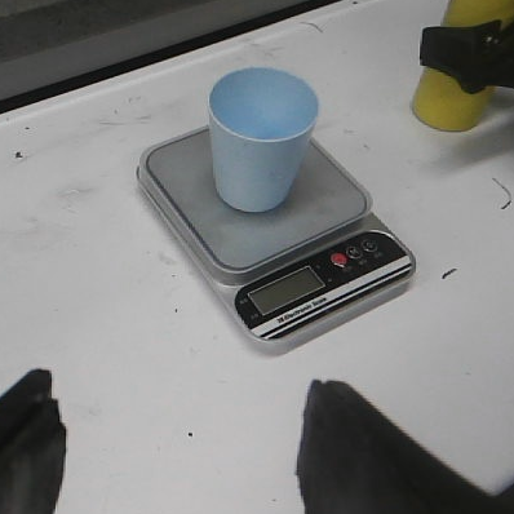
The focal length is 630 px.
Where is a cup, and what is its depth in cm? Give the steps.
Location: (262, 107)
Endpoints: (263, 67), (263, 211)
Size in pixels = 211 - 67 = 144 px
Physical size: about 10.1 cm
Distance from the camera = focal length * physical size / size in pixels = 630 * 10.1 / 144 = 44.2 cm
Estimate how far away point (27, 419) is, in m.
0.099
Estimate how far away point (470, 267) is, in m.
0.498
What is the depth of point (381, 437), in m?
0.093
